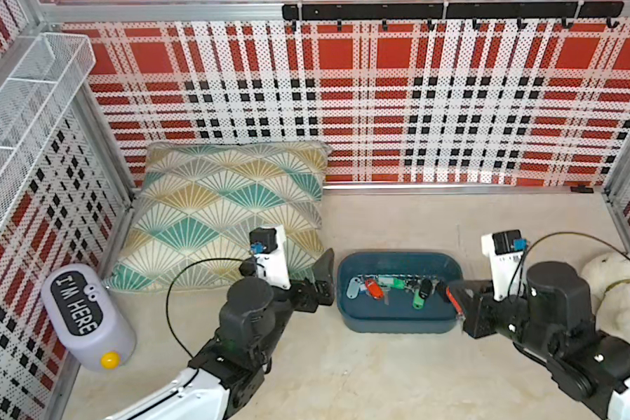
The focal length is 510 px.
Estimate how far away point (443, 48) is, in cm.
100.8
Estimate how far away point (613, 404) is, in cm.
54.1
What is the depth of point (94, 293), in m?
0.923
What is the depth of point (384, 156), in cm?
124.2
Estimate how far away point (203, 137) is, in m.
1.184
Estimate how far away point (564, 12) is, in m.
0.909
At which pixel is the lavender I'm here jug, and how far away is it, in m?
(94, 330), 0.876 m
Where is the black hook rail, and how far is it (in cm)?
(567, 11), 90.1 cm
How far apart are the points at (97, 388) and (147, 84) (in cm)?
60.6
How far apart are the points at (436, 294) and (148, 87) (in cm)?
73.4
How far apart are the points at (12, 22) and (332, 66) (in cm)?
56.6
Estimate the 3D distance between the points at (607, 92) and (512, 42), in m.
0.255
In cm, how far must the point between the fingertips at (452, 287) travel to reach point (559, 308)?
22.3
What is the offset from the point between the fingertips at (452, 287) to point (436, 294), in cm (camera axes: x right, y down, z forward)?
1.9, 3.9, 25.6
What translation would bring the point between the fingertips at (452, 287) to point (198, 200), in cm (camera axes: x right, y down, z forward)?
-44.8, -14.8, 19.7
